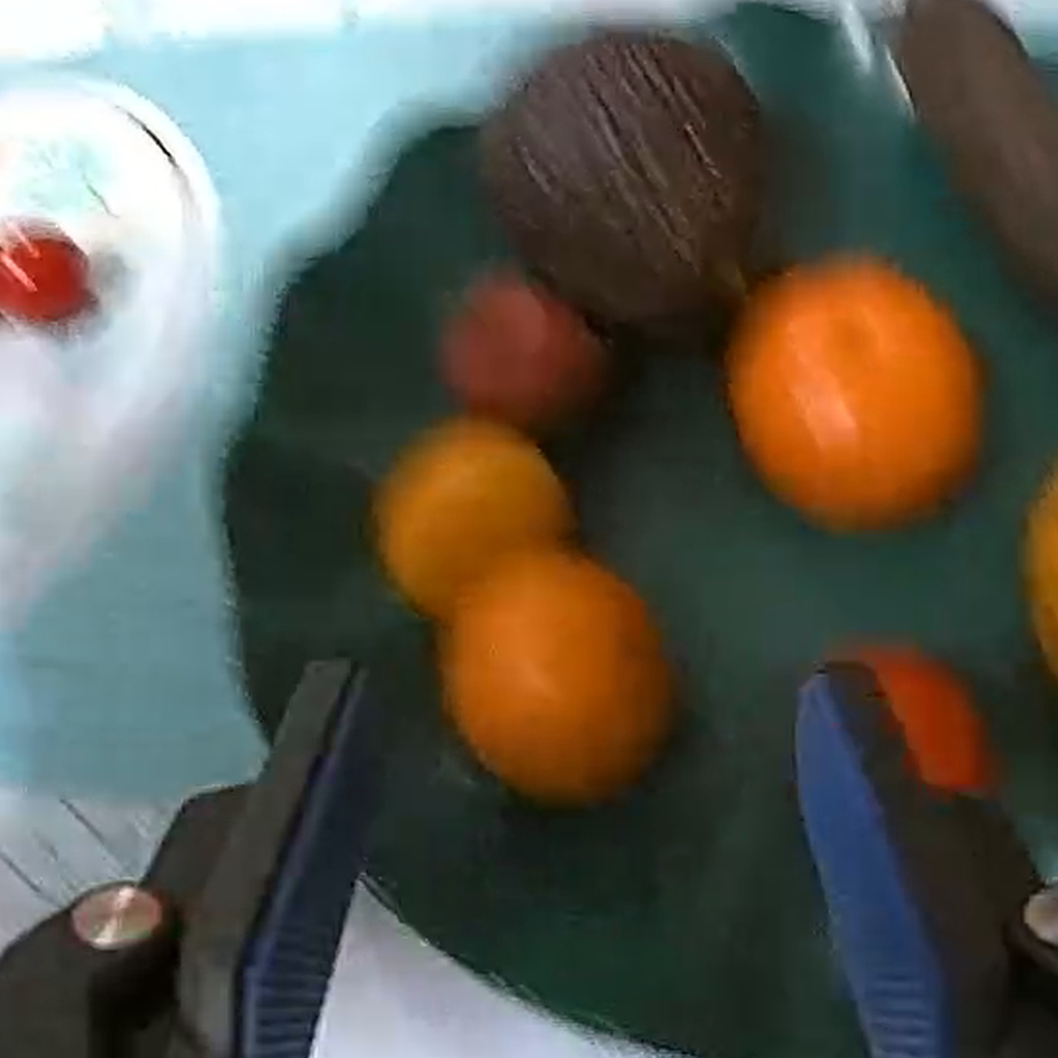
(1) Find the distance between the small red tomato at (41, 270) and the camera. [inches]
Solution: 10.7in
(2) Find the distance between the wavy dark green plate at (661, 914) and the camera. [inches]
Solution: 7.1in
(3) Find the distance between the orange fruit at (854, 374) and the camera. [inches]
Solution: 7.9in
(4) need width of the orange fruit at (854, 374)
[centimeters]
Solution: 4.5cm
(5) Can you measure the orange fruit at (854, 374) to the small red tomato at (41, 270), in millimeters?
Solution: 198mm
